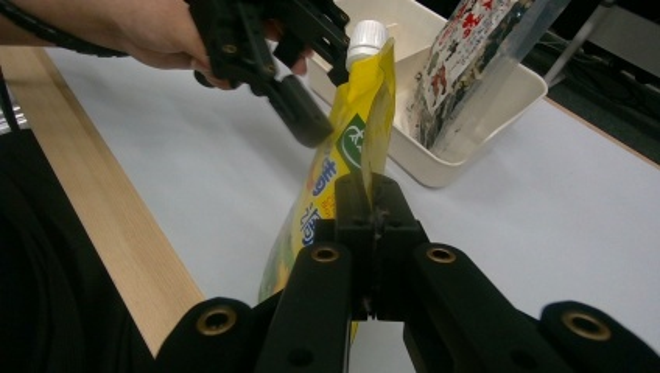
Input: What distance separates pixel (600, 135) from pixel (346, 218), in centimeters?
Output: 50.7 centimetres
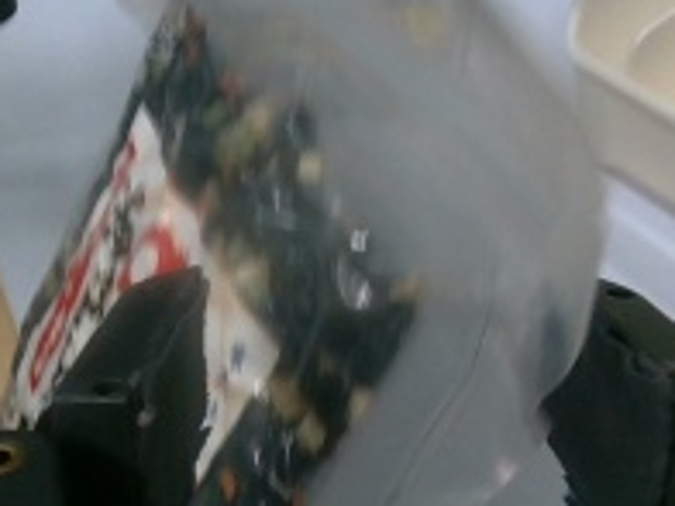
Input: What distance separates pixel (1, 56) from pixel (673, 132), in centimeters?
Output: 39.7 centimetres
